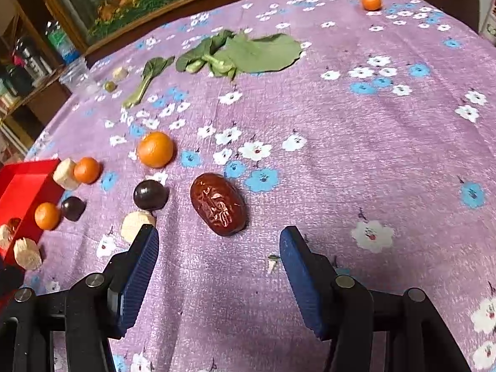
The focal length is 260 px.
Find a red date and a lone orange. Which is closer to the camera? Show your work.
Red date: pixel (218, 208), depth ≈ 16.9 cm
Lone orange: pixel (371, 1), depth ≈ 31.1 cm
Depths: 16.9 < 31.1
Closer to the camera: red date
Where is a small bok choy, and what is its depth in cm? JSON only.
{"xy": [146, 81], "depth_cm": 41.7}
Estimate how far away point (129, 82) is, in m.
0.474
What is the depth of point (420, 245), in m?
0.115
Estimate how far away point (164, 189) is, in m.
0.216
